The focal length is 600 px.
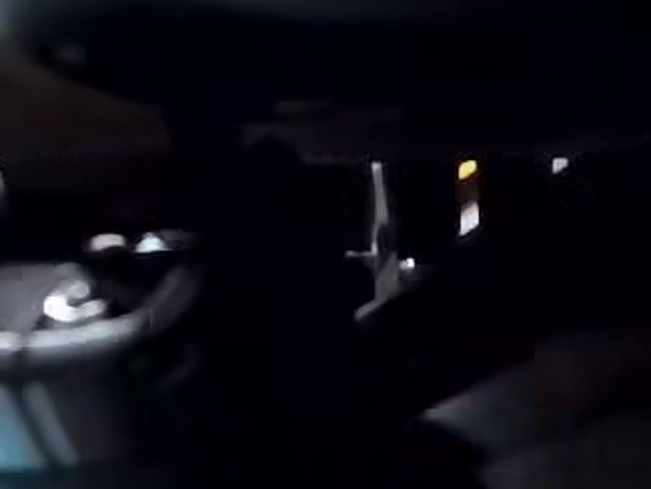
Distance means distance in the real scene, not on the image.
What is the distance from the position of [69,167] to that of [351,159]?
25 mm

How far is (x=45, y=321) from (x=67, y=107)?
0.064 feet

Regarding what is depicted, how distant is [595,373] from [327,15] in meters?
0.046

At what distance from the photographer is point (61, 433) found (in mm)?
52

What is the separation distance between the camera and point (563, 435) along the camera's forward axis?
0.066 meters

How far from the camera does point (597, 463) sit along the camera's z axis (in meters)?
0.066

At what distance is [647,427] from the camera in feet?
0.212

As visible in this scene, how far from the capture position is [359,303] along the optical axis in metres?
0.066

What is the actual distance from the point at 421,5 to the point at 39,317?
0.040 m

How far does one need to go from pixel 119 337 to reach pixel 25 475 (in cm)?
1.6

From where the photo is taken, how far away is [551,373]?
6.4cm

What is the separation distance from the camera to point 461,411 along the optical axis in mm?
66

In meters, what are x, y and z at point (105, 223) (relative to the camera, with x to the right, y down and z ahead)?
(-0.019, -0.002, 0.057)

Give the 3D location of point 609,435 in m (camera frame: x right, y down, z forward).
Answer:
(0.033, 0.022, 0.065)

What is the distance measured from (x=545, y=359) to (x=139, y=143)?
4.6 centimetres

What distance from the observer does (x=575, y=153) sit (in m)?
0.058

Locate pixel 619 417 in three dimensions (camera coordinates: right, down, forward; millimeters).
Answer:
(34, 20, 65)

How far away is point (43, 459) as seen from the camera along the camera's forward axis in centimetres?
5.3
